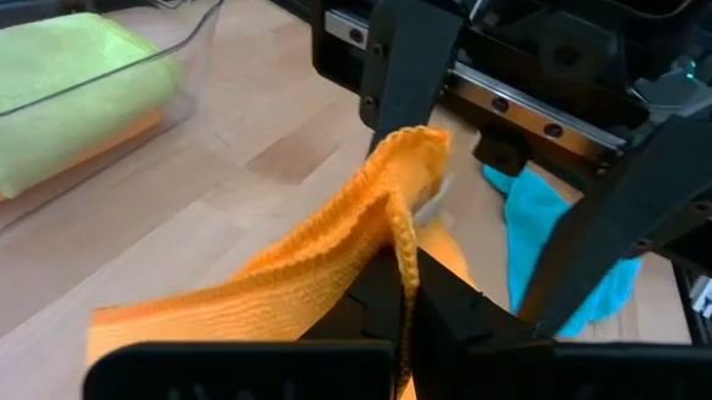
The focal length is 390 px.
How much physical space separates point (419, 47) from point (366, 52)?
1.00 inches

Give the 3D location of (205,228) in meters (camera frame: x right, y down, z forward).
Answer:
(-0.109, 0.021, 0.288)

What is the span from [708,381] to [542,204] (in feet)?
1.348

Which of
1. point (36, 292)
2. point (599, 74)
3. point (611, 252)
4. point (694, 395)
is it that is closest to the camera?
point (694, 395)

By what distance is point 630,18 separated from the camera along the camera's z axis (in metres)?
0.119

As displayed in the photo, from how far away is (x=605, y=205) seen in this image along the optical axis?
10.6 centimetres

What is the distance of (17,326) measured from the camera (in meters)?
0.208

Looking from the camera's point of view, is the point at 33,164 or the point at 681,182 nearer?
the point at 681,182

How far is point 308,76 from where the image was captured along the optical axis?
0.477 m

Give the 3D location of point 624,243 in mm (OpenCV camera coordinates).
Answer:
(72, 12, 103)

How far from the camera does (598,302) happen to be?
1.183 feet

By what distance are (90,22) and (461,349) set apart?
0.369 meters

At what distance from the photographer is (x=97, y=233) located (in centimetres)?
25.6

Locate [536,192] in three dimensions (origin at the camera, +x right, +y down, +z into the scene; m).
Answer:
(0.198, -0.009, 0.424)

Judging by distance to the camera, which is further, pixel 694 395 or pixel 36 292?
pixel 36 292

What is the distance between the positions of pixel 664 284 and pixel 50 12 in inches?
28.32

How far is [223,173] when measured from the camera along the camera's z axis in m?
0.328

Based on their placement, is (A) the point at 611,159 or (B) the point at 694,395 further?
(A) the point at 611,159

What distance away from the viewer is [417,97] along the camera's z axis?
0.121 metres

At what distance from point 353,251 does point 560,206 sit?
37.1cm

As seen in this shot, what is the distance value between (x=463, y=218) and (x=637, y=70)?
285 millimetres

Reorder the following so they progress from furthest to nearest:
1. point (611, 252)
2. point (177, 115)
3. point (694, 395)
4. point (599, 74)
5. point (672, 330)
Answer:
point (672, 330), point (177, 115), point (599, 74), point (611, 252), point (694, 395)

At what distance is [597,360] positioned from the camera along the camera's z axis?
0.034m
